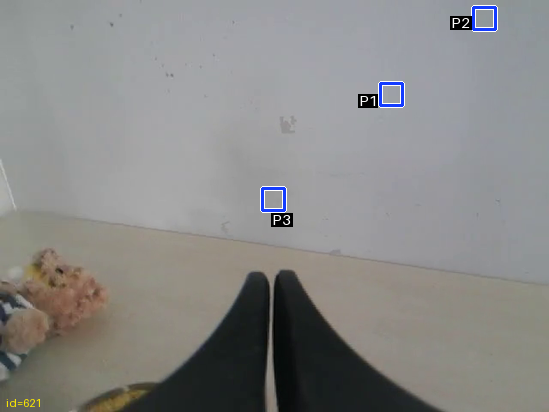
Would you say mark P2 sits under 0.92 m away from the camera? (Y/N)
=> Y
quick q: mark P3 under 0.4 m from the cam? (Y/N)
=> N
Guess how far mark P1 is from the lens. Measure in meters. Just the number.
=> 0.611
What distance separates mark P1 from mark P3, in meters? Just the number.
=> 0.267
